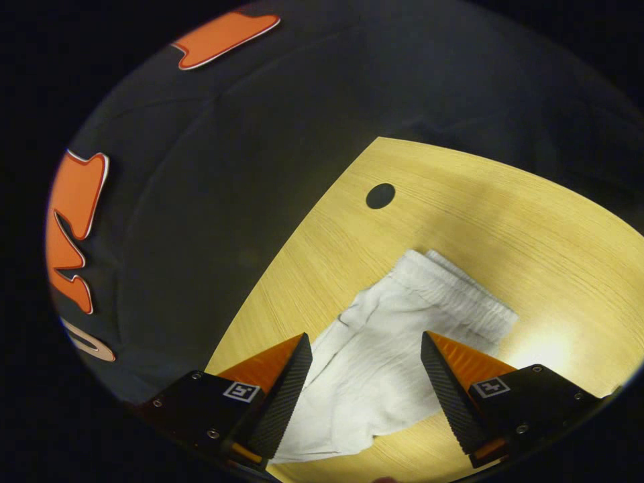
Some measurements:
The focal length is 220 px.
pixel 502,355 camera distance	128 mm
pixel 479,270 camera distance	192 mm
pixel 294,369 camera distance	100 mm
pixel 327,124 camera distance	368 mm
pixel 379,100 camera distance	370 mm
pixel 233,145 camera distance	304 mm
